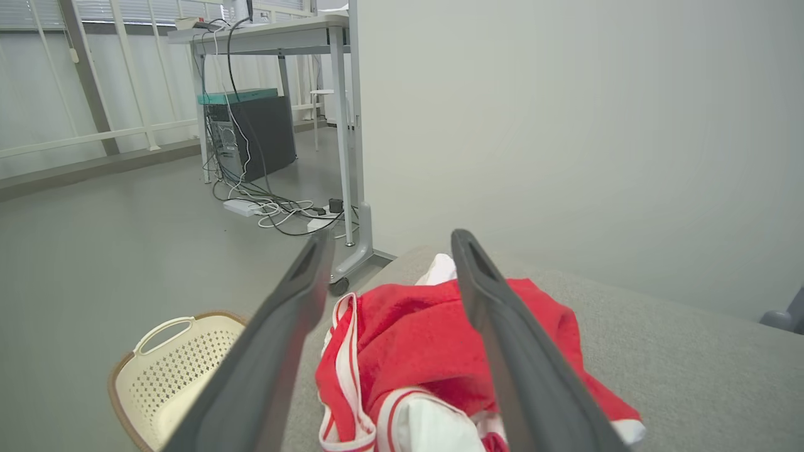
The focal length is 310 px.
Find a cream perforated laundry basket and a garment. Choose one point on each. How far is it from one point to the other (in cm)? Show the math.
Cream perforated laundry basket: at (170, 370), depth ≈ 63.6 cm
Garment: at (414, 333), depth ≈ 22.6 cm
Gap across the image ≈ 55.5 cm
Depth gap = 63.6 − 22.6 = 41.0 cm
Total distance = √(gap across the image² + depth gap²) = √(55.5² + 41.0²) = 69.0 cm
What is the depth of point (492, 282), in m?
0.080
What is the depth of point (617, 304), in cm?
37.2
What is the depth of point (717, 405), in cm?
24.2
